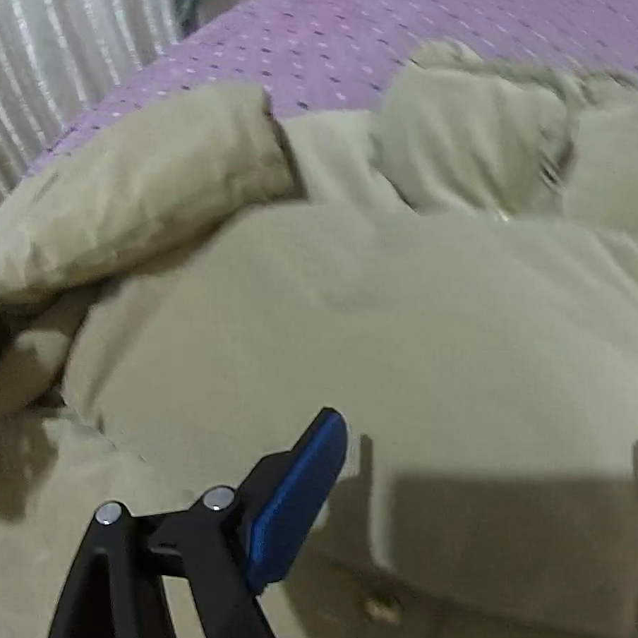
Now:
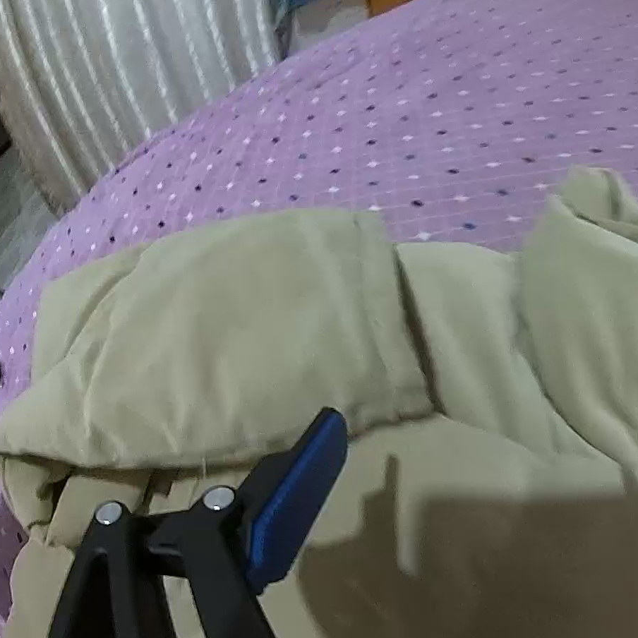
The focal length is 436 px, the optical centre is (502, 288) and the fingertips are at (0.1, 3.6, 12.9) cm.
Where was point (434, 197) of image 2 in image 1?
[317, 98]
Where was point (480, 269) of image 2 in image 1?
[345, 120]
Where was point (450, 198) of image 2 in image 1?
[331, 98]
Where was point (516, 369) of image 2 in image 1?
[374, 179]
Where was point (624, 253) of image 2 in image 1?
[456, 78]
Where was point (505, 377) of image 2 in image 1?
[362, 181]
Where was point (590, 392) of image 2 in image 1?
[434, 179]
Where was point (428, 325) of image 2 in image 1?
[298, 154]
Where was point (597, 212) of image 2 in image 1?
[439, 63]
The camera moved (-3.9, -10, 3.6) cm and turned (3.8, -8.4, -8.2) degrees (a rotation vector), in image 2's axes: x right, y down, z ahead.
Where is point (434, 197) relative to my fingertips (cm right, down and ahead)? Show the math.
In image 1: (317, 98)
Lens distortion: too large to triangulate
Estimated depth ~ 35.5 cm
Right of the camera ~ -5.7 cm
Down from the camera ~ -7.7 cm
Offset = (right, down, depth) - fingertips = (-5.7, -7.7, 35.5) - (0.1, 3.6, 12.9) = (-5.8, -11.3, 22.6) cm
Between the fingers? no
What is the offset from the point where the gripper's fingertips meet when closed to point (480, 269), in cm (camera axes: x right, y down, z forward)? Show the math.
In image 1: (345, 120)
Lens distortion: too large to triangulate
Estimated depth ~ 24.3 cm
Right of the camera = (x - centre x) * depth / focal length = (480 - 502) * 24.3 / 436 = -1.2 cm
Down from the camera = (y - centre y) * depth / focal length = (269 - 288) * 24.3 / 436 = -1.1 cm
Offset = (right, down, depth) - fingertips = (-1.2, -1.1, 24.3) - (0.1, 3.6, 12.9) = (-1.3, -4.7, 11.4) cm
Between the fingers? no
